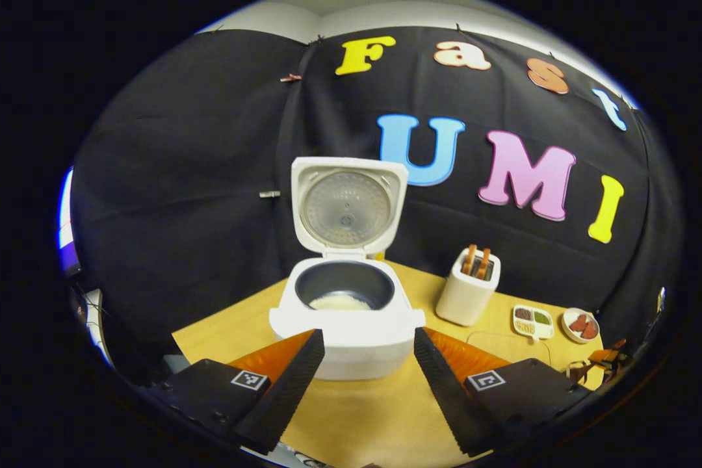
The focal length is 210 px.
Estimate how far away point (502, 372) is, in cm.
6.2
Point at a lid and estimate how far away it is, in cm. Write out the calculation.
Position in the image: (349, 189)
Edge pixels: (292, 205), (402, 205)
Span in pixels = 402 - 292 = 110 px
Physical span ≈ 23.6 cm
Depth = focal length × physical span / span in pixels = 210 × 23.6 / 110 = 45.1 cm
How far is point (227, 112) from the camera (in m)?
0.547
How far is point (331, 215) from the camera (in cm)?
44.8
